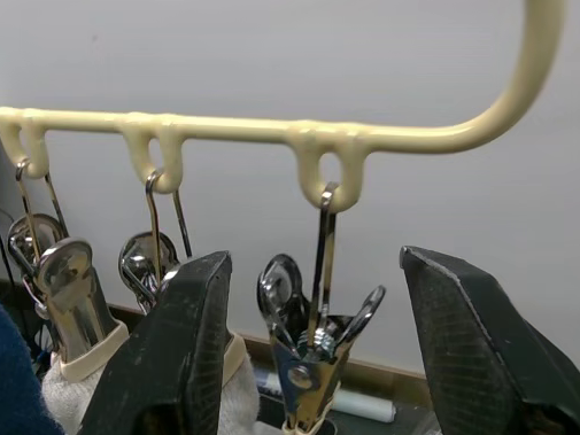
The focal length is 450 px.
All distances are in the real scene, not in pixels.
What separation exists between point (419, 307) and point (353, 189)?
1.69 inches

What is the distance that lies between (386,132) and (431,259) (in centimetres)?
3.9

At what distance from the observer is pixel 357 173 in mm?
126

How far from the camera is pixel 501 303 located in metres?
0.075

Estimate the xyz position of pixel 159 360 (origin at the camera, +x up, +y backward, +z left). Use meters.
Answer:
(-0.021, -0.065, 0.019)

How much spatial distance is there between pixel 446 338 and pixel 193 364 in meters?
0.046

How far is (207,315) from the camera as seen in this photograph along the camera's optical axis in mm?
75

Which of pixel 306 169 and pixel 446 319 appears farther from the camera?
pixel 306 169

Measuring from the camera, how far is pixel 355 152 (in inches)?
4.77

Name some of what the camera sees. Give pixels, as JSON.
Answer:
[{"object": "end clip", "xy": [302, 342]}]

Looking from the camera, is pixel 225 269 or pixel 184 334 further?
pixel 225 269

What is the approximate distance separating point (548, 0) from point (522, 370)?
70mm

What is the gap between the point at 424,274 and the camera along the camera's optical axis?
0.308 feet

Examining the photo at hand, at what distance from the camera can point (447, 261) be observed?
9.1cm

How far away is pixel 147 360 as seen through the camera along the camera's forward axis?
0.065 m

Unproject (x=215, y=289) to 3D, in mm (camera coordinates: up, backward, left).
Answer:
(-13, -84, 14)

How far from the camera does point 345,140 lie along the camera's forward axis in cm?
12.0

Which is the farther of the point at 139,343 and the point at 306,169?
the point at 306,169
